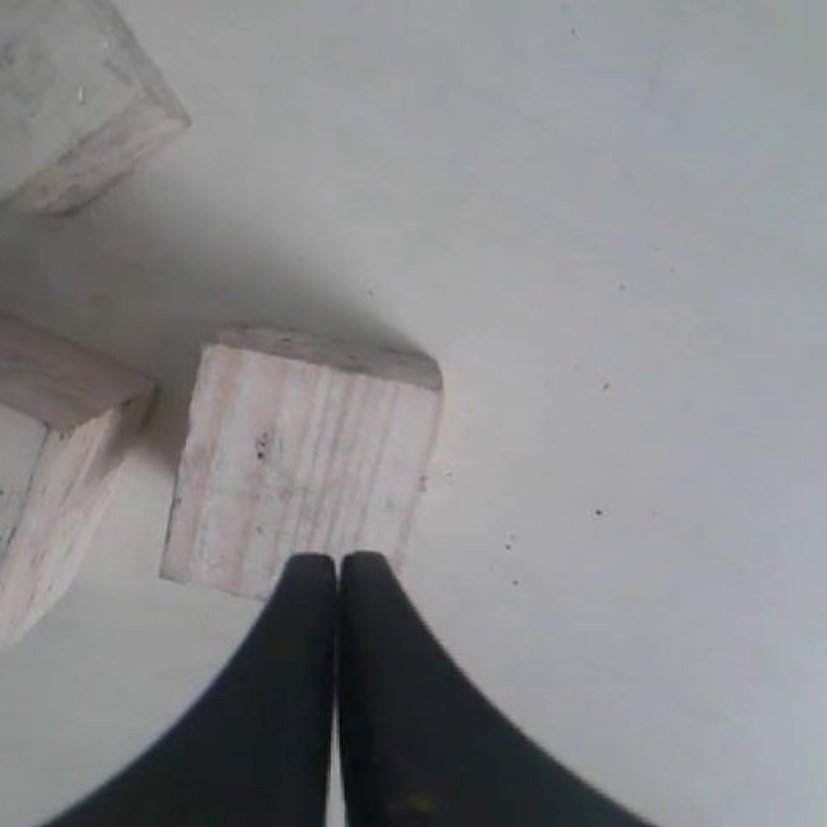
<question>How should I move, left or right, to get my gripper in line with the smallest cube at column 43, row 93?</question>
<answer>Left.</answer>
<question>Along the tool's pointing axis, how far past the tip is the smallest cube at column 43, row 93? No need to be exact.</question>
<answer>Approx. 79 mm.</answer>
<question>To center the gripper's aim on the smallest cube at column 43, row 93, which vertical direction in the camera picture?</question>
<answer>Up.</answer>
